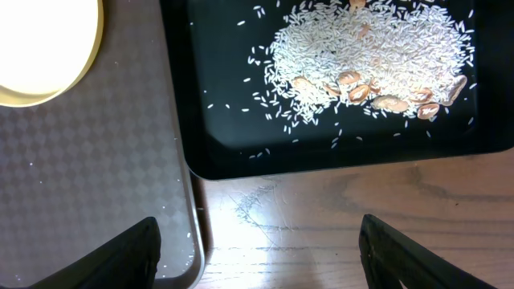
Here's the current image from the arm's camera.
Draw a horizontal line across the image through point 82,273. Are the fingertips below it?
no
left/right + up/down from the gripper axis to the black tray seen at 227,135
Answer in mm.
left: 28 mm, down: 29 mm
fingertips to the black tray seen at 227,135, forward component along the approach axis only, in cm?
approximately 16.6 cm
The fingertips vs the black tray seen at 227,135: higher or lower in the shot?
lower
